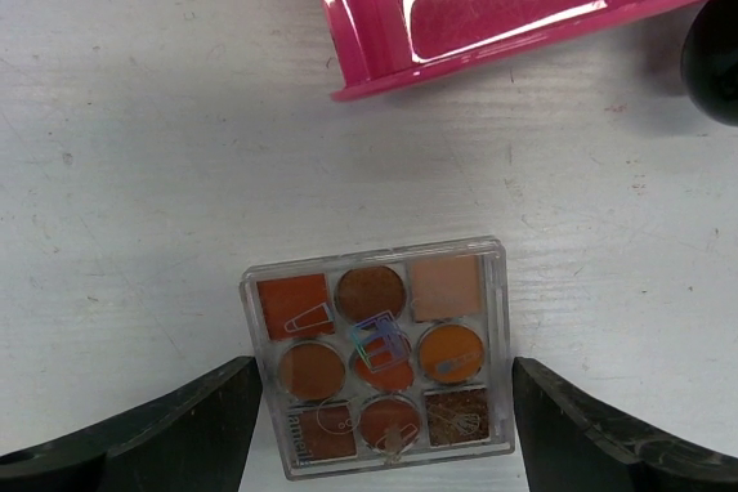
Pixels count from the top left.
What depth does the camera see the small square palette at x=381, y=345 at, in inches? 5.8
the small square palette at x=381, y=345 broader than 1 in Yes.
